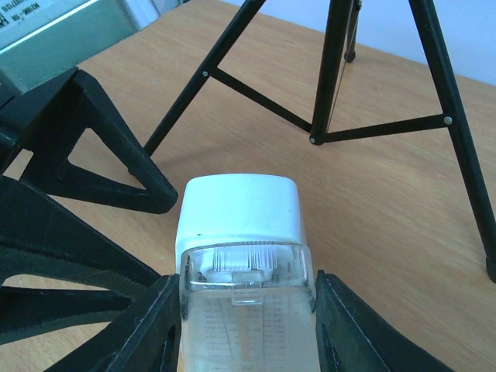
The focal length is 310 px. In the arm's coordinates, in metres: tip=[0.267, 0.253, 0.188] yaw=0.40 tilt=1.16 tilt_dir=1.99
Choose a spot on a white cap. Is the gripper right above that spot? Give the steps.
White cap: at (228, 208)
Going straight down, the gripper lands at: (247, 291)
Error right in the image ~ -0.005 m
Error up in the image ~ 0.018 m
Image right, in the arm's axes = (cos(yaw), sin(yaw)) = (cos(0.40), sin(0.40)) = (0.921, 0.389)
Image up, in the arm's axes = (-sin(yaw), cos(yaw)) = (-0.389, 0.921)
Move = error right * image right + error up * image up = -0.005 * (0.921, 0.389) + 0.018 * (-0.389, 0.921) = (-0.012, 0.015) m
Target = tip + move = (0.267, 0.253) + (-0.012, 0.015) = (0.255, 0.268) m
Length of the move = sqrt((-0.012)**2 + 0.015**2) = 0.019 m
Lined up (within 0.02 m)? 0.019 < 0.02, so yes
